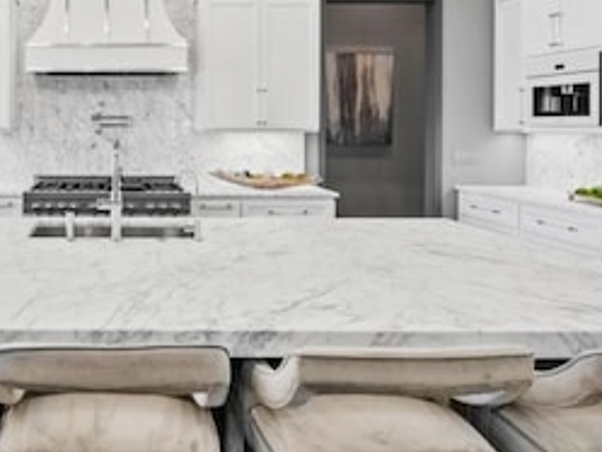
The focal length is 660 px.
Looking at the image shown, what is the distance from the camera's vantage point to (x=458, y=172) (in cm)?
548

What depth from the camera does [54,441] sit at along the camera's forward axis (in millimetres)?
1292

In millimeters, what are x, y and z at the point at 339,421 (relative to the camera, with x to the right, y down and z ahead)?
(55, 398, 1527)

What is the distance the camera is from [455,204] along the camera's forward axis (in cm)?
549

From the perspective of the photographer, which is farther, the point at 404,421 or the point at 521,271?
the point at 521,271

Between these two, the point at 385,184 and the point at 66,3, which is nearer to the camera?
the point at 66,3

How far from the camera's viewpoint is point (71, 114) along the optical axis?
4510mm

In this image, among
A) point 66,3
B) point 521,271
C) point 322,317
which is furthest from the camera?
point 66,3

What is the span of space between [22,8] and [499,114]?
11.6ft

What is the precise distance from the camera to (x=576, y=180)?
5.17 m

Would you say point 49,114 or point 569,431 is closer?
point 569,431

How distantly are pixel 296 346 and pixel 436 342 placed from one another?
0.28 m

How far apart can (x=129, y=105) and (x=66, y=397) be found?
351cm

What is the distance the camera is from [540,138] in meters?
5.46

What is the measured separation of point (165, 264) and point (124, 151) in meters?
2.94

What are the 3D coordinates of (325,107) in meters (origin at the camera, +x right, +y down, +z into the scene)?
(0.15, -0.93, 5.26)

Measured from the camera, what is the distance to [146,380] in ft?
4.06

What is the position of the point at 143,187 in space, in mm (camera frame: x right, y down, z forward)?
(-1020, -245, 4181)

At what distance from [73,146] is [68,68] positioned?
2.23ft

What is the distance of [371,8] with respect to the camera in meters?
5.23

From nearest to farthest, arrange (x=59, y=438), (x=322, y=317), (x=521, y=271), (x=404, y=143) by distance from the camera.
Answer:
(x=59, y=438)
(x=322, y=317)
(x=521, y=271)
(x=404, y=143)

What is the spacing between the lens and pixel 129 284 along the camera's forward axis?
66.4 inches

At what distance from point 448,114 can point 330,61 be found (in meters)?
0.95
